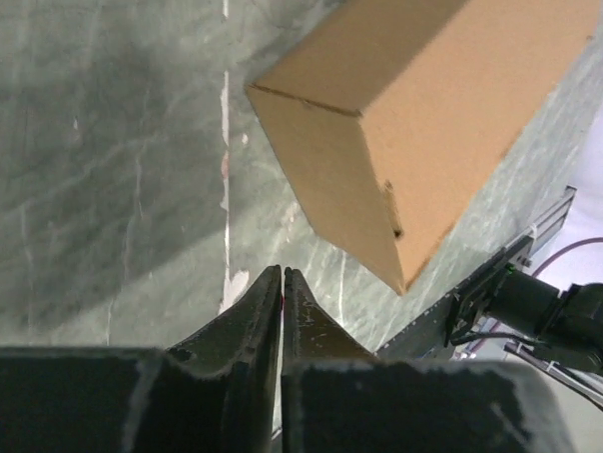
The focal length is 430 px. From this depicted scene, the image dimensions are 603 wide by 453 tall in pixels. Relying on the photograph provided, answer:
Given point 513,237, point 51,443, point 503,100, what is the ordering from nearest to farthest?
point 51,443 → point 503,100 → point 513,237

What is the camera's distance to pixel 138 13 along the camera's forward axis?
11.3 centimetres

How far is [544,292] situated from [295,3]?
429 millimetres

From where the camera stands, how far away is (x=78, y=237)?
0.127 meters

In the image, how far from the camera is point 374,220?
15.8 centimetres

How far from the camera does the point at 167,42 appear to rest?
122 millimetres

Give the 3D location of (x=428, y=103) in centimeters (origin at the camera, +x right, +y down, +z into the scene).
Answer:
(4.1, -4.0, 13.9)

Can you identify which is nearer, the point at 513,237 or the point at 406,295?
the point at 406,295

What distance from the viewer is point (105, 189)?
12.7 cm

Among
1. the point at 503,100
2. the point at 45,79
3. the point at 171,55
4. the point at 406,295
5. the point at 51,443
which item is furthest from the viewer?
the point at 406,295

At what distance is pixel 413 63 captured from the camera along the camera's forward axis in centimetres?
12.4

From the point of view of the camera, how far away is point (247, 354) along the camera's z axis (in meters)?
0.077

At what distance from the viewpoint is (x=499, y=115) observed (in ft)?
0.602

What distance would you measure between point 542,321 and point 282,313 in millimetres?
424

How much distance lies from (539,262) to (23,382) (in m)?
0.753

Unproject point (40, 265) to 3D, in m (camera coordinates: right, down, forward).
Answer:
(-0.075, 0.011, 0.122)

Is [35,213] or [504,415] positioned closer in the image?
[504,415]

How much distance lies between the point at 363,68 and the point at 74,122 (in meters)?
0.083

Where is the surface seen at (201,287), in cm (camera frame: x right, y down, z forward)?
(-4.0, 2.4, 17.2)

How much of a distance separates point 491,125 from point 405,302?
0.187m

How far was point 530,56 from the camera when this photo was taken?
0.183 metres

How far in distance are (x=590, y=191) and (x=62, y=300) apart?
29.21 inches

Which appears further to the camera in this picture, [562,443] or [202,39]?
[202,39]
